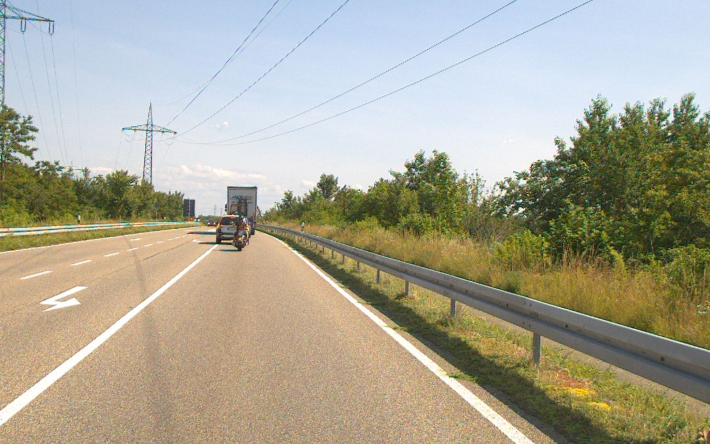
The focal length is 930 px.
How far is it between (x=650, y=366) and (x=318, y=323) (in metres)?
7.28

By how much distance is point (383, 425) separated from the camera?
695cm

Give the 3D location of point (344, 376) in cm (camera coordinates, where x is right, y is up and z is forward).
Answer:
(-11, -143, 906)

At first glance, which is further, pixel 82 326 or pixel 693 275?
pixel 693 275

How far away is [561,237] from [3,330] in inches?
599

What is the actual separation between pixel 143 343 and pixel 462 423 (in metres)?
5.08

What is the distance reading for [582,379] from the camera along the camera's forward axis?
8.70 m

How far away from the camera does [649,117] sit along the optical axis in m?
45.7

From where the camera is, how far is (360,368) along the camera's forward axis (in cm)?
958

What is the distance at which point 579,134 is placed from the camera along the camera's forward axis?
43.0m

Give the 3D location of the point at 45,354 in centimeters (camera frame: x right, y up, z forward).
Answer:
(-338, -138, 1000)

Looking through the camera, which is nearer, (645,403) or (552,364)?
(645,403)

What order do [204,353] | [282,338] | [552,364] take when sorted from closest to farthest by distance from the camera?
[552,364]
[204,353]
[282,338]

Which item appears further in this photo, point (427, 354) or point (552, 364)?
point (427, 354)

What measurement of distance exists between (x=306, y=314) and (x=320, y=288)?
518 cm

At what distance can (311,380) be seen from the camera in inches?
346

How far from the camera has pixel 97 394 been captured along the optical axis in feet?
26.2

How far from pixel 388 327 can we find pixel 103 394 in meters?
5.90

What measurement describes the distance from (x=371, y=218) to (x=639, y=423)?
5046cm

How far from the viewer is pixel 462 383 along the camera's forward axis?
874cm

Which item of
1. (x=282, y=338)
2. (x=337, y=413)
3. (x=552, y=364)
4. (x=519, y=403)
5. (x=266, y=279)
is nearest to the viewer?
(x=337, y=413)

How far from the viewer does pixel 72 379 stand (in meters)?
8.55

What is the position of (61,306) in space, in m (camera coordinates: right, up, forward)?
(-4.83, -1.33, 15.06)
